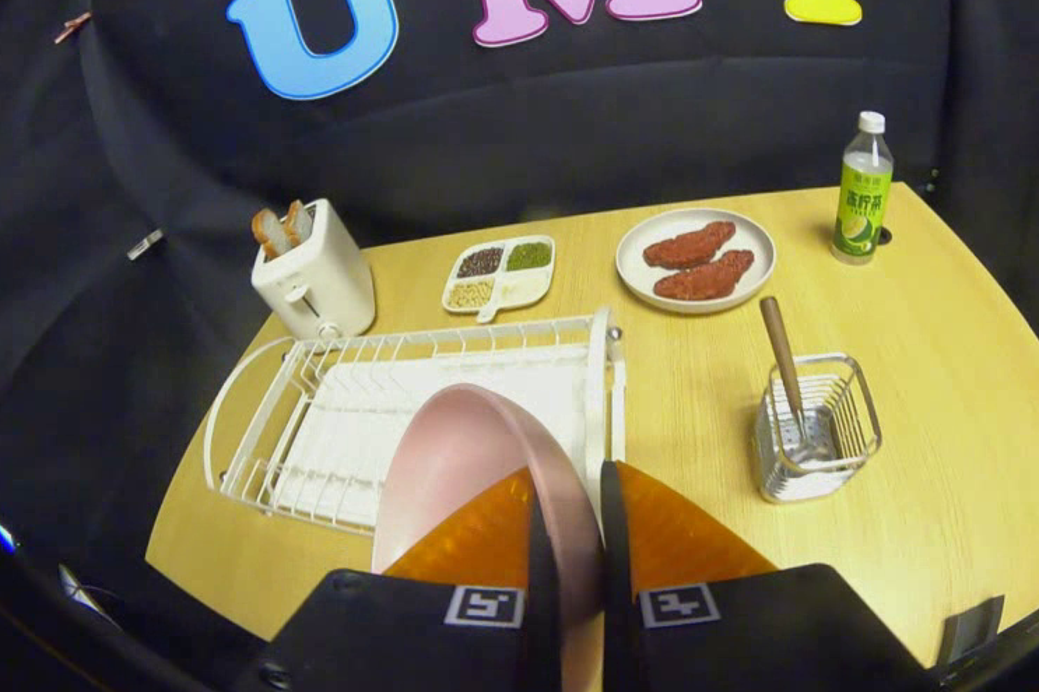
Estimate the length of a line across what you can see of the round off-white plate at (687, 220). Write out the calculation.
Physical size ≈ 20.1 cm
Edges: (615, 261), (774, 261)
Size in pixels = 774 − 615 = 159 px
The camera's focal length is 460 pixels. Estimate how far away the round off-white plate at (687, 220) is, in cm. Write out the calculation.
Depth = focal length × physical size ÷ size in pixels = 460 × 20.1 ÷ 159 = 58.2 cm
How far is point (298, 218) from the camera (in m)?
0.56
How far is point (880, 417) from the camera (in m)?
0.34
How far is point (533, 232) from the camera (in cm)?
71.0
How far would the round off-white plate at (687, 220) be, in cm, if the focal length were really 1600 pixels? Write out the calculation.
Depth = focal length × physical size ÷ size in pixels = 1600 × 20.1 ÷ 159 = 202.3 cm
